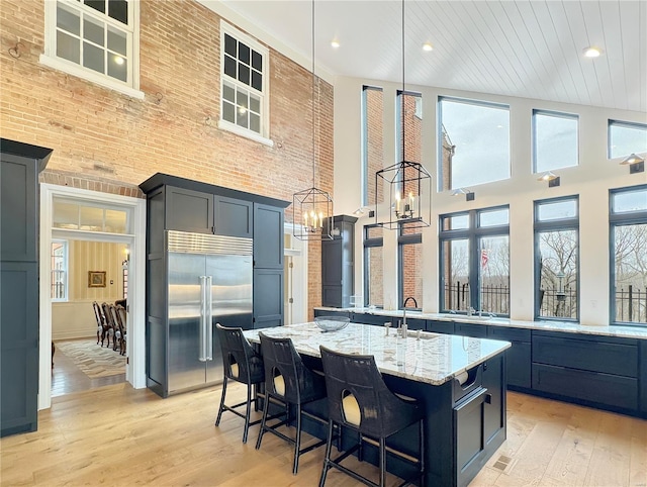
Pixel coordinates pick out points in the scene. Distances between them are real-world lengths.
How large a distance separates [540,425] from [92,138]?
579 cm

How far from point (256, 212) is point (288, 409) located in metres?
2.93

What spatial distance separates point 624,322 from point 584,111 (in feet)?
8.67

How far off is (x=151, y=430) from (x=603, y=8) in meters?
5.30

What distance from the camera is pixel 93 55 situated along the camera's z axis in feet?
14.3

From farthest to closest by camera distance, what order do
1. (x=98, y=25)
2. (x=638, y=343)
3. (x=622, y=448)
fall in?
(x=98, y=25)
(x=638, y=343)
(x=622, y=448)

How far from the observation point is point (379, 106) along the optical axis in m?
7.20

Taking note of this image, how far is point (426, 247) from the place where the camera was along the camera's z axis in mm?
6109

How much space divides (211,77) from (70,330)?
692cm

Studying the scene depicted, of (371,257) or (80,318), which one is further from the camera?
(80,318)

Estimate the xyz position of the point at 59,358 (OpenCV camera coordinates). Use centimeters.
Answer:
(-468, 203, 632)

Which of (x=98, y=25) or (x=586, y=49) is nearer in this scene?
(x=586, y=49)

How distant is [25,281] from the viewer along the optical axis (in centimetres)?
331

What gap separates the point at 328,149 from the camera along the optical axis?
7.55m

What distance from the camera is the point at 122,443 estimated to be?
10.3 feet

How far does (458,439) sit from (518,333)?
9.08ft

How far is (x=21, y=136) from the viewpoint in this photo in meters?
3.73

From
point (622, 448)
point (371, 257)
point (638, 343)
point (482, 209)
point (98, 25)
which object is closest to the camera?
point (622, 448)

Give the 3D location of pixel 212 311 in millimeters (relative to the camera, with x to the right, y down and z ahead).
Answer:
(-1471, 907, 4742)

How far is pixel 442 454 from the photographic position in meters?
2.31

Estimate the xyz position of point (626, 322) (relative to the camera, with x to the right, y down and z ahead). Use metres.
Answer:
(3.60, 0.94, 4.25)

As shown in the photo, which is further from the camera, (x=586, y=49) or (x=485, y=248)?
(x=485, y=248)

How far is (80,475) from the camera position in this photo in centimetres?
264
